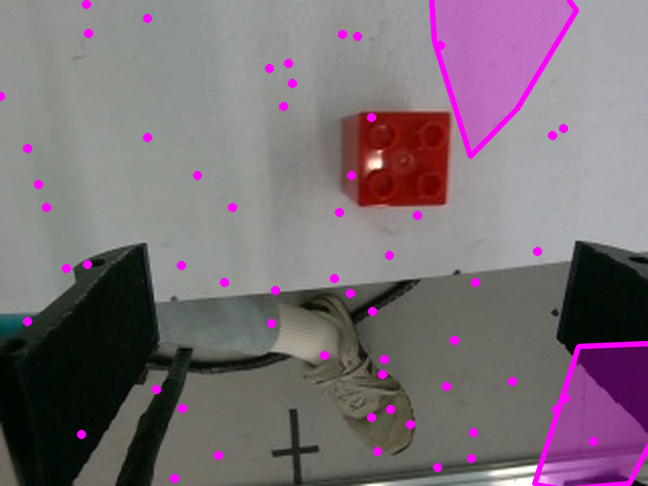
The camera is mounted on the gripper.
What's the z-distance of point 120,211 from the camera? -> 0.180 m
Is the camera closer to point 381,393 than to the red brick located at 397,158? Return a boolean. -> False
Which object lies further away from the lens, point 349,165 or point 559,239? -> Point 559,239
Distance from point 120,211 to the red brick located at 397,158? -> 0.115 m
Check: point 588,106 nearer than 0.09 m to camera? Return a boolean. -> False
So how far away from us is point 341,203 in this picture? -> 0.191 m
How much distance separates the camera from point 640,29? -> 0.191 m
